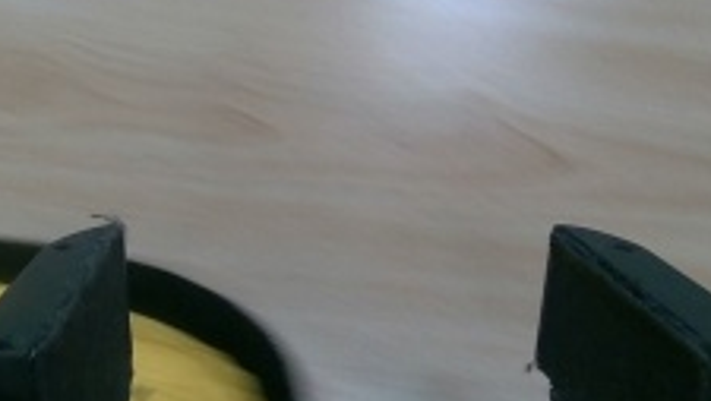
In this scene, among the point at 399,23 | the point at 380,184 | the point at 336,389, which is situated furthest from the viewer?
the point at 399,23

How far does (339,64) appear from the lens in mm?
174

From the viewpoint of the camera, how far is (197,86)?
0.543ft

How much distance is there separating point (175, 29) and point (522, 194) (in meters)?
0.10

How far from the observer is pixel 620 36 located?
18.7 cm

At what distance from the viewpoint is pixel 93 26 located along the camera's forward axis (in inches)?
6.80

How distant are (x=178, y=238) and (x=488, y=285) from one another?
2.56 inches

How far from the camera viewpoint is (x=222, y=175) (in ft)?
0.50

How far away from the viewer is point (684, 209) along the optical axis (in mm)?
159

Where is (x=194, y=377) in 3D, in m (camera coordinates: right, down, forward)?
(-0.031, 0.034, 0.126)

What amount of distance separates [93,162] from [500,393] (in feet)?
0.33

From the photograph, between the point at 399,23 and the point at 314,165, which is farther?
the point at 399,23

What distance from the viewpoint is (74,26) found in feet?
0.56

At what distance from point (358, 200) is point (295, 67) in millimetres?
42

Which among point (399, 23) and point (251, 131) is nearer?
point (251, 131)

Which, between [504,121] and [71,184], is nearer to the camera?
[71,184]

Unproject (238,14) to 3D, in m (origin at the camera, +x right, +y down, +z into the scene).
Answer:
(-0.031, -0.049, 0.180)

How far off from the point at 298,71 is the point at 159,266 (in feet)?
0.20

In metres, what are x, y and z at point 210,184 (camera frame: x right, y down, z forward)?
(-0.033, -0.003, 0.150)

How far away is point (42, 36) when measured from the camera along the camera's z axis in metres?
0.17

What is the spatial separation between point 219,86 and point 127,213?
0.04 m

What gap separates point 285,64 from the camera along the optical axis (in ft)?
0.56

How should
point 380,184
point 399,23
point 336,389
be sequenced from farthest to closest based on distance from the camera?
point 399,23
point 380,184
point 336,389
